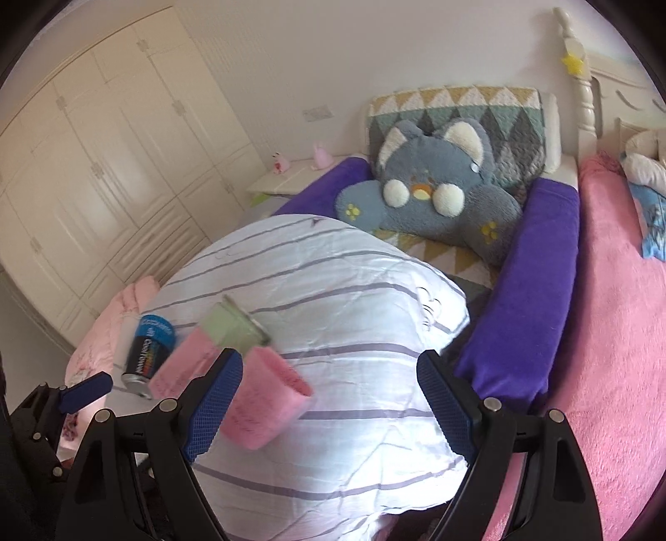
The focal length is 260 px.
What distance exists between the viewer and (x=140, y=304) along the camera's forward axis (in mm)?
1121

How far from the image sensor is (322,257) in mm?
326

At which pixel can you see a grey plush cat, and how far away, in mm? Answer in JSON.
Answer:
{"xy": [433, 192], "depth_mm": 642}

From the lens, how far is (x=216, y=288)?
0.393m

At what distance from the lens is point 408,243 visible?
0.787 meters

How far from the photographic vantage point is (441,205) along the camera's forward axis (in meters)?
0.625

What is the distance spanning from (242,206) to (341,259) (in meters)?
2.052

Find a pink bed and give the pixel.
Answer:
(616, 333)

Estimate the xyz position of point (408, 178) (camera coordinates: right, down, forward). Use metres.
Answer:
(0.240, -0.319, 0.693)

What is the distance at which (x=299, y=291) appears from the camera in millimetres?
299

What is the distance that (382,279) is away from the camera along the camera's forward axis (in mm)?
265

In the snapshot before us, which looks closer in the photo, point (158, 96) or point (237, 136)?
point (158, 96)

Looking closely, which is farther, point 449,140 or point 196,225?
point 196,225

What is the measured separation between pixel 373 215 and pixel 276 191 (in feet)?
2.647

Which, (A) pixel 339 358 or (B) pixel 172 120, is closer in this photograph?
(A) pixel 339 358

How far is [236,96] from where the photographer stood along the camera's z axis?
1525 mm

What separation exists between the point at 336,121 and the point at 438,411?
1445mm

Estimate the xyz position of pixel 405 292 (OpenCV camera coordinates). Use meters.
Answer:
(0.080, 0.007, 0.257)

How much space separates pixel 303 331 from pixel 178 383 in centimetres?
13.5
